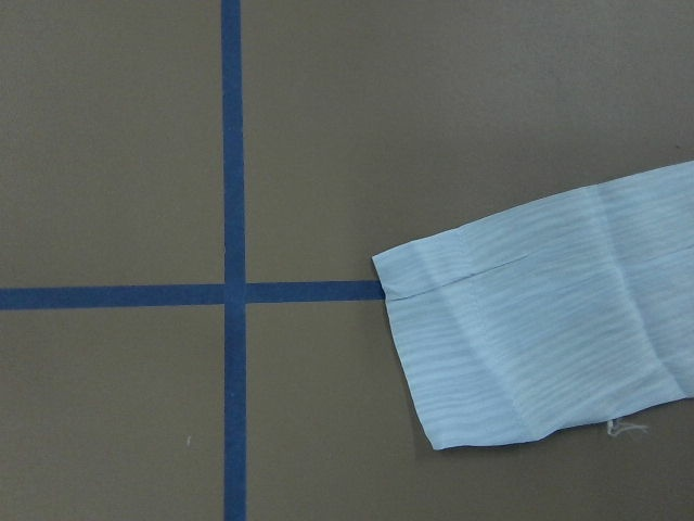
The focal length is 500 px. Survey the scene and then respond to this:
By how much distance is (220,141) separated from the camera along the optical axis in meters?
0.254

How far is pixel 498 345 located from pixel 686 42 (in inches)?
8.94

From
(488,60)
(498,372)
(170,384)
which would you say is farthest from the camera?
(488,60)

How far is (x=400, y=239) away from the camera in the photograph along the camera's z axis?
10.28 inches

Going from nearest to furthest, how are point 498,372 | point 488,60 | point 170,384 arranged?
point 170,384 < point 498,372 < point 488,60

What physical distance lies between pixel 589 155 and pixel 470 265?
0.099m

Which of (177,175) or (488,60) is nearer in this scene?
(177,175)

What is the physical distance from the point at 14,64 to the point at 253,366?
187mm

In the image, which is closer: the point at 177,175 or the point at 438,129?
the point at 177,175

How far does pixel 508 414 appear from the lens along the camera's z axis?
0.832ft

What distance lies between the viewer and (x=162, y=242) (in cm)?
24.2

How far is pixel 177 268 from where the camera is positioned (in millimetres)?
241

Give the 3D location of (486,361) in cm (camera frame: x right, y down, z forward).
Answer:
(7.0, 5.0, 25.6)

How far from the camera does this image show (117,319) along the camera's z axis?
23.4cm

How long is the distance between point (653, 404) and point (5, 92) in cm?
36.4

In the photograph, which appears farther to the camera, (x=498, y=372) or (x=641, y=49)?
(x=641, y=49)

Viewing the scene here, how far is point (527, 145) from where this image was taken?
28.0 centimetres

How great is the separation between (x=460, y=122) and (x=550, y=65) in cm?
6.8

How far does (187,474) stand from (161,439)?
0.020m

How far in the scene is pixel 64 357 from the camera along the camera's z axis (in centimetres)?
22.8

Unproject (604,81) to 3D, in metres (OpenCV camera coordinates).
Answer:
(0.150, -0.106, 0.295)

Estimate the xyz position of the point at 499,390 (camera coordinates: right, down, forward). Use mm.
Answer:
(77, 64, 255)

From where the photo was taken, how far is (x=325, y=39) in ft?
0.888
